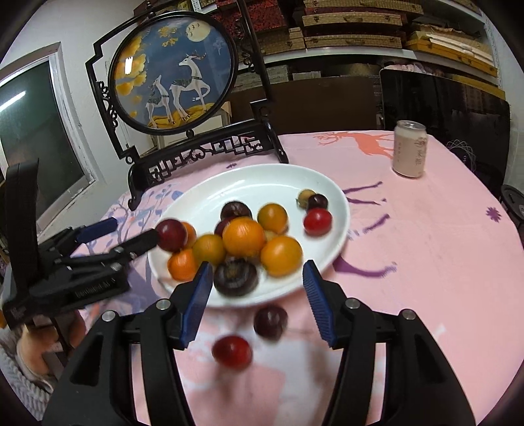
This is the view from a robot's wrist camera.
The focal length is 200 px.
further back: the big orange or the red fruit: The big orange.
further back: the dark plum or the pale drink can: The pale drink can.
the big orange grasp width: 4.2 centimetres.
